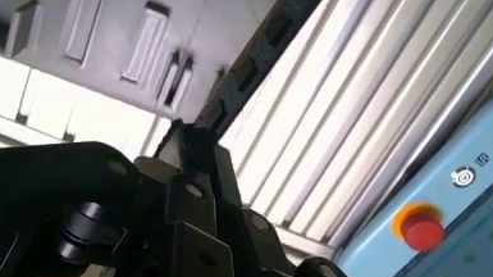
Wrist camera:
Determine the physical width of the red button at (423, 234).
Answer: About 0.029 m, judging by the image.
